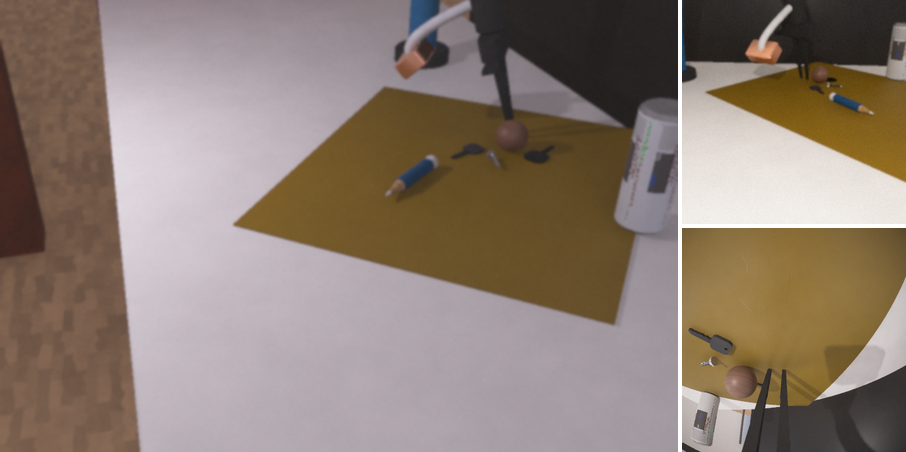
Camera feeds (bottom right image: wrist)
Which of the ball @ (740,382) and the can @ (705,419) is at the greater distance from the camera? can
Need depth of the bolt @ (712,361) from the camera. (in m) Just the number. 0.12
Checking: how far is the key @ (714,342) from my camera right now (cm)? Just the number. 10
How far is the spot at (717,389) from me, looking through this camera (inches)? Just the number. 8
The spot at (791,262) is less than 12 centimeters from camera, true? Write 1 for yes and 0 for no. 1
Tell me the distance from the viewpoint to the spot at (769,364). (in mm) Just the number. 138
